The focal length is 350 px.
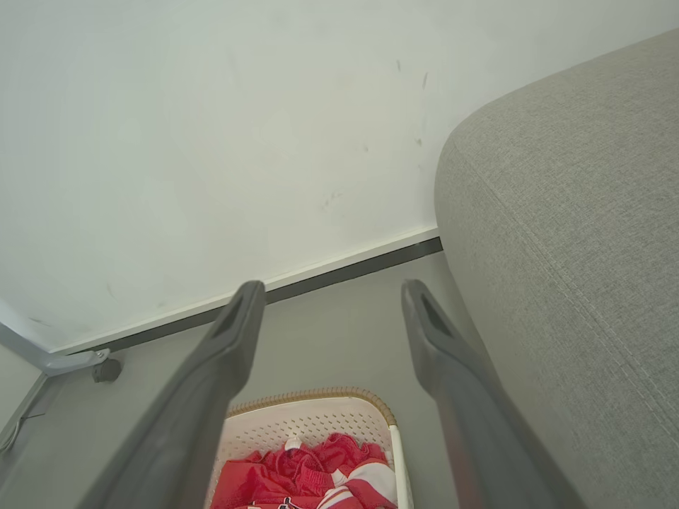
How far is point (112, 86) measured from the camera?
0.53 metres

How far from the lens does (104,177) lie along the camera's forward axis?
62.0cm

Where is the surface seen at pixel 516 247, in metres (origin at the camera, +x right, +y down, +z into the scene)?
(0.143, -0.006, 0.273)

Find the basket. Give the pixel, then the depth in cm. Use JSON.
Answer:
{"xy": [317, 417], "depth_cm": 45.2}

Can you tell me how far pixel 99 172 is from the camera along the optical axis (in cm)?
61.3

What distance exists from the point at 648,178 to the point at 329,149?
0.45 m

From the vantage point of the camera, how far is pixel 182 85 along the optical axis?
0.53 meters

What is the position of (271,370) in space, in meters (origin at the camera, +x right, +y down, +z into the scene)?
(-0.134, 0.230, 0.665)

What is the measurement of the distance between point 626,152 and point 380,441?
1.394 feet

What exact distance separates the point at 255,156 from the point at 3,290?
71.4 cm

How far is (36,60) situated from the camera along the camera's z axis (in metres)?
0.51

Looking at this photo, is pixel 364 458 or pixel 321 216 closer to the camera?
pixel 364 458

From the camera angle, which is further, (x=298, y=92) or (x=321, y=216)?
(x=321, y=216)

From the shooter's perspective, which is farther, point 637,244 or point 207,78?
point 207,78

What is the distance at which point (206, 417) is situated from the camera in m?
0.07

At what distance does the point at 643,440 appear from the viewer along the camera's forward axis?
15.5 centimetres

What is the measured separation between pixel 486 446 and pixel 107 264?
0.86m

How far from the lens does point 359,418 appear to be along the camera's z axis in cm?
43.6
